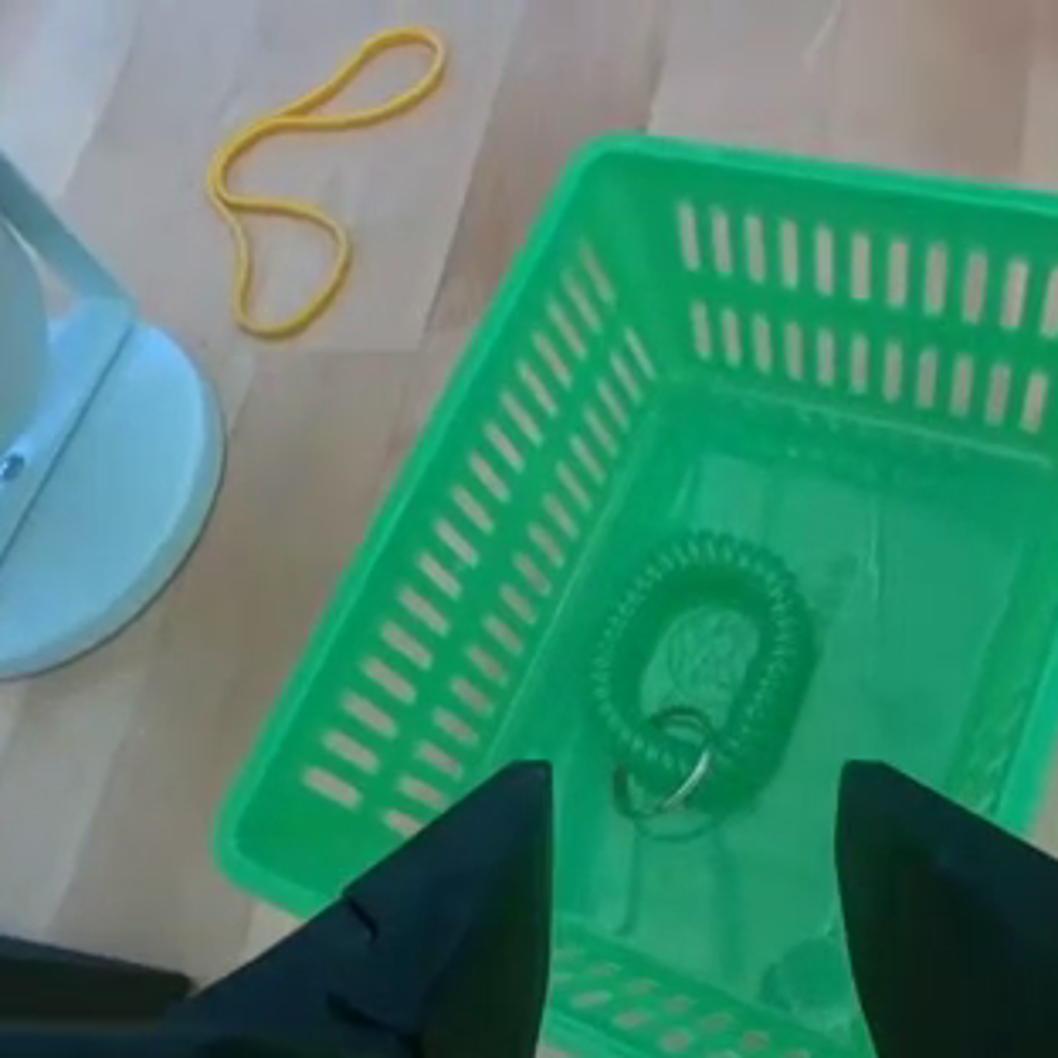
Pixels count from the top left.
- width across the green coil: 4.1 cm.
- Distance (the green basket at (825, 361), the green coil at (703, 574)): 5.1 cm.
